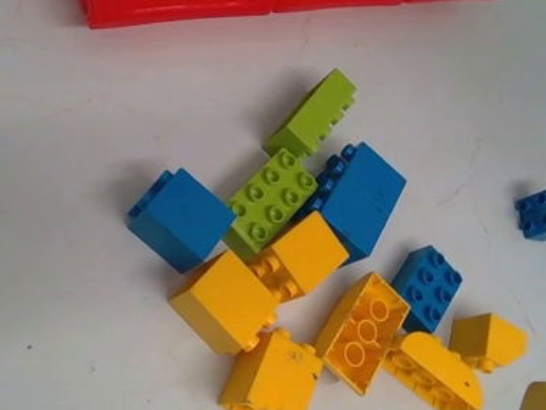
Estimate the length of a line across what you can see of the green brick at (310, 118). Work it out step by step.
True size ≈ 2.5 cm
Endpoints: (297, 106), (328, 134)
Size in the image = √((328 − 297)² + (134 − 106)²) = 42 px
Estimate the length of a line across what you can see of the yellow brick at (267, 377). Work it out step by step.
True size ≈ 4.1 cm
Endpoints: (235, 363), (311, 396)
Size in the image = √((311 − 235)² + (396 − 363)²) = 83 px
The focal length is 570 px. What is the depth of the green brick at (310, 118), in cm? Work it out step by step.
Distance = focal length × true size / size in the image = 570 × 2.5 / 42 = 33.9 cm
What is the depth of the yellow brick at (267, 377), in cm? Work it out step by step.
Distance = focal length × true size / size in the image = 570 × 4.1 / 83 = 28.2 cm
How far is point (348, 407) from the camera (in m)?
0.315
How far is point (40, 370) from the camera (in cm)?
25.5
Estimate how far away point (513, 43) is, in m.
0.507
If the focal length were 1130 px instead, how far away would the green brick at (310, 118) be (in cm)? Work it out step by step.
Distance = focal length × true size / size in the image = 1130 × 2.5 / 42 = 67.3 cm
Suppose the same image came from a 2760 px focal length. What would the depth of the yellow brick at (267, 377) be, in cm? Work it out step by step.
Distance = focal length × true size / size in the image = 2760 × 4.1 / 83 = 136.3 cm
